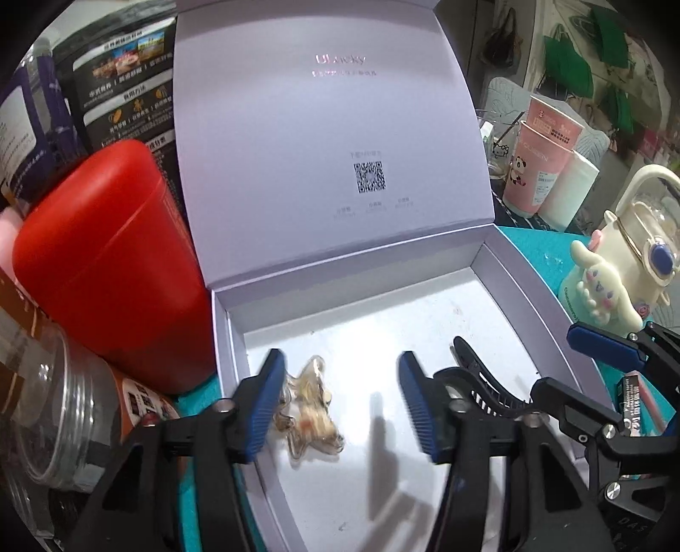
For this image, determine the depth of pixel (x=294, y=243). Approximately 14.7 centimetres.
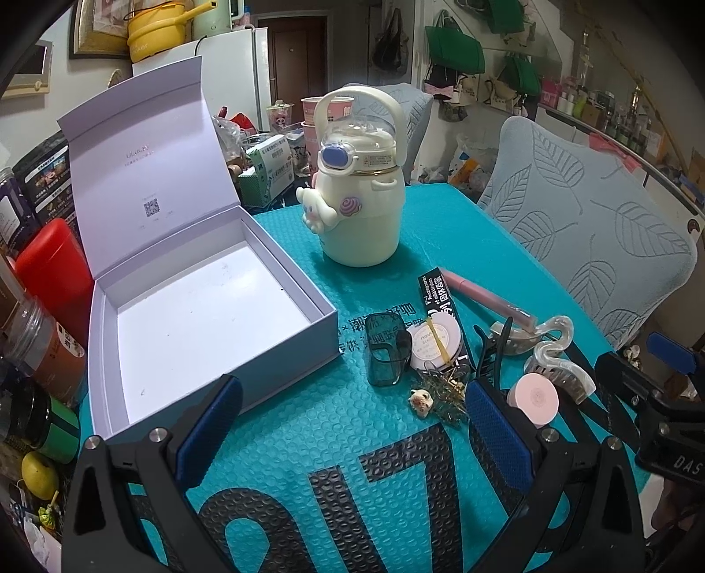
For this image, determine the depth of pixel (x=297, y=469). Approximately 16.5 centimetres.
